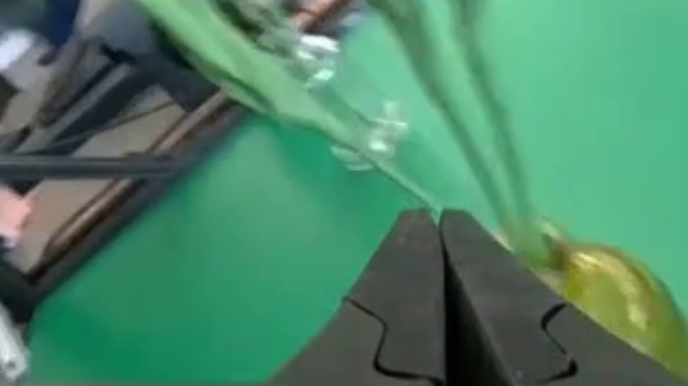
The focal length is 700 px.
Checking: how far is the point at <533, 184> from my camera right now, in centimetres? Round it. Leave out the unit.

43

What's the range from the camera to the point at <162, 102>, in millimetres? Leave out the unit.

1186

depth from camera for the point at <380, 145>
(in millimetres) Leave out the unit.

551

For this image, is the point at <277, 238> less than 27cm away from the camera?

No.

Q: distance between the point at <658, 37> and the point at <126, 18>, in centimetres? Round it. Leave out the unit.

90

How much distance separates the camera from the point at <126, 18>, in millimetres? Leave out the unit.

1120

